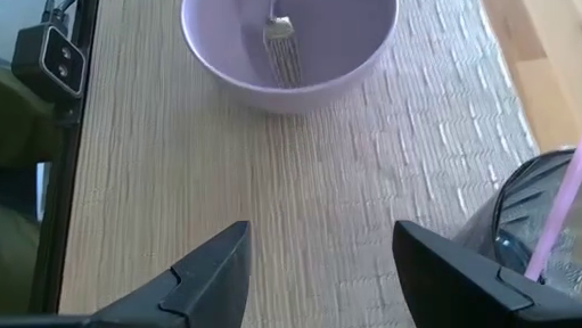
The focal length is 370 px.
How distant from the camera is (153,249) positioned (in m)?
0.265

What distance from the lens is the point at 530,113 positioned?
0.959 ft

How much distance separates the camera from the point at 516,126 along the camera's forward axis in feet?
0.943

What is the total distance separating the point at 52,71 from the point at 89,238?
5.18 inches

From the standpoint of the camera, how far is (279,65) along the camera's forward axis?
0.993ft

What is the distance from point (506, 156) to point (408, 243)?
0.750 feet

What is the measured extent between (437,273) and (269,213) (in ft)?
0.650

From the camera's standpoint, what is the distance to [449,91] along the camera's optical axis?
0.303m

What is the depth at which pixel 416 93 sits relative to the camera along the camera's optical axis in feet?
0.999

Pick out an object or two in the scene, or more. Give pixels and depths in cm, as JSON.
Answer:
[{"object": "bowl", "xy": [338, 37], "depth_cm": 29.8}]

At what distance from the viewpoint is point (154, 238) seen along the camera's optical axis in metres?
0.268

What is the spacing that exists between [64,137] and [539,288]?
13.42 inches

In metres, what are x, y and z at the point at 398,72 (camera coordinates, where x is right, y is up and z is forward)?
(0.090, 0.077, 0.314)

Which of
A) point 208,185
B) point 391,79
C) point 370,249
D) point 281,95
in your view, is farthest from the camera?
point 391,79

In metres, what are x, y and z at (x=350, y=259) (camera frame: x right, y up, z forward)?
(0.041, -0.066, 0.254)

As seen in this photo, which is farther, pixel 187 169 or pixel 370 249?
pixel 187 169

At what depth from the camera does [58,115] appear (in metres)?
0.312

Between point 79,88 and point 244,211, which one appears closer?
point 244,211
